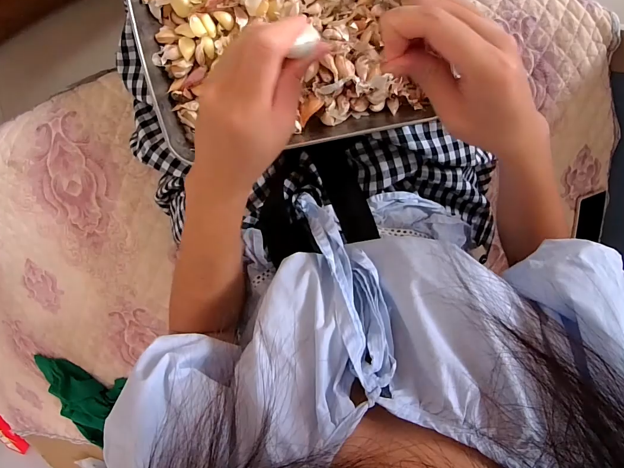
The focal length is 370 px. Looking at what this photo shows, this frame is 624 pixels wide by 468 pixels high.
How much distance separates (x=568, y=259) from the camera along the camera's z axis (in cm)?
21.3

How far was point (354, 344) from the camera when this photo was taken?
0.680 ft

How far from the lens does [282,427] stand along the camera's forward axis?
0.18m

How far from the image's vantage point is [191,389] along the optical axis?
201mm

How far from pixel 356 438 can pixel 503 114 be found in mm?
183

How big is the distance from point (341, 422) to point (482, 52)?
198 mm

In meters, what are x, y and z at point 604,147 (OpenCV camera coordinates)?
(0.484, -0.117, 0.441)

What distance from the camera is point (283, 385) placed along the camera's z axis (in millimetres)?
199

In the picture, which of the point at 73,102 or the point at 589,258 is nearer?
the point at 589,258

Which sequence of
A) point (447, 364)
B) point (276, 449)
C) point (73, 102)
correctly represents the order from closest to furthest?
point (276, 449), point (447, 364), point (73, 102)

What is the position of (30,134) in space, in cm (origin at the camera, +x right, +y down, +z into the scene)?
(-38.9, -12.8, 38.1)

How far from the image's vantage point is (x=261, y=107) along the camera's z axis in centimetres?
16.9

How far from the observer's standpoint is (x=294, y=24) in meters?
0.16

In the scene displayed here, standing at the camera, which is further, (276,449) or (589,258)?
(589,258)

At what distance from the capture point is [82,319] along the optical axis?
54.3 centimetres

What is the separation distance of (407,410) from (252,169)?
0.562 ft

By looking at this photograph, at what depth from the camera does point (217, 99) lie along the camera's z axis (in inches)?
6.46

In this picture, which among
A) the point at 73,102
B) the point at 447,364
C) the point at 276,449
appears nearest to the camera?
the point at 276,449

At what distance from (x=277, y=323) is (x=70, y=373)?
2.052 feet

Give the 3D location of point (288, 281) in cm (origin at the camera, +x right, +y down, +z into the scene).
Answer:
(-1.6, 3.4, 25.8)

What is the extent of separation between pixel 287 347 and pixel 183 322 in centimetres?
14.2

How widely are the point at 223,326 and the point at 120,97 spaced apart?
30.3 centimetres
